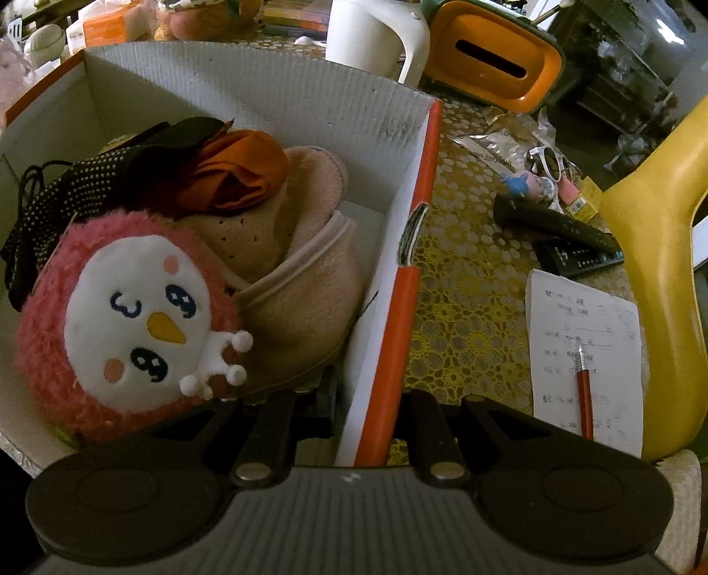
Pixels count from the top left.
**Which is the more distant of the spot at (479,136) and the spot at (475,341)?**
spot at (479,136)

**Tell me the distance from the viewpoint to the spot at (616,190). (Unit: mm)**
566

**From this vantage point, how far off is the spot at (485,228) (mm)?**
271

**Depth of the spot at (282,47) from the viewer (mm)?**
352

